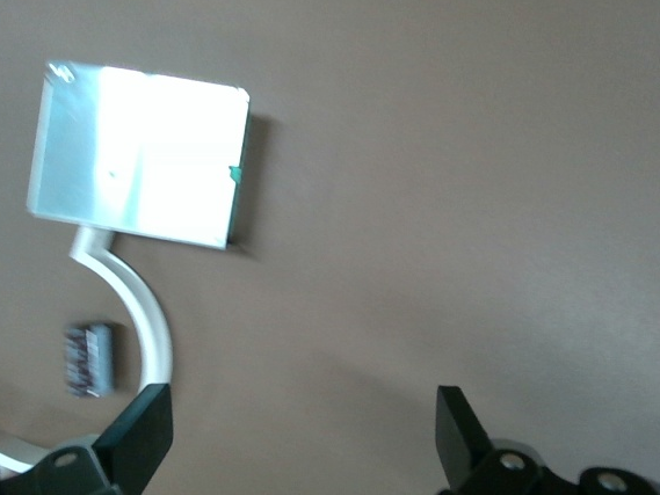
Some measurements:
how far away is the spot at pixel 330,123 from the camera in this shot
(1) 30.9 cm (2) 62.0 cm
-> 1
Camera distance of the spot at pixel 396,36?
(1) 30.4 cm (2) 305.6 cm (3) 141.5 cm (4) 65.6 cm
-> 1
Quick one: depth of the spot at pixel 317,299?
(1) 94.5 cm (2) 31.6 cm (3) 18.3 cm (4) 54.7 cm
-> 2
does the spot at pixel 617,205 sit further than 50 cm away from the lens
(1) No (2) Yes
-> 1
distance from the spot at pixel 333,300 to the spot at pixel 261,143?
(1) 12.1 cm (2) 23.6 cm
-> 1
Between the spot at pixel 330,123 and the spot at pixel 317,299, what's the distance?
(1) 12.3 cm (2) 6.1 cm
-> 1
